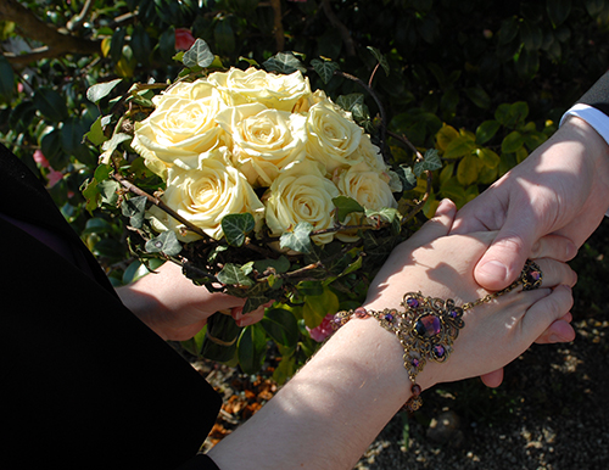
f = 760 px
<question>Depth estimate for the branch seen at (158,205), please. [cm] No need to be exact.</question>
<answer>roughly 53 centimetres</answer>
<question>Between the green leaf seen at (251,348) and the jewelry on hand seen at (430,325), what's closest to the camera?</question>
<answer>the jewelry on hand</answer>
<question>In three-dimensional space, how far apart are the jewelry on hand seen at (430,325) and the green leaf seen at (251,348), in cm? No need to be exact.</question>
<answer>roughly 30 centimetres</answer>
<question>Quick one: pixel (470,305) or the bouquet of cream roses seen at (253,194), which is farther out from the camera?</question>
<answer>pixel (470,305)</answer>
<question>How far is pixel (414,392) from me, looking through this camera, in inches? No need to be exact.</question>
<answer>roughly 22 inches</answer>
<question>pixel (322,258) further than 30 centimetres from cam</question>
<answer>yep</answer>
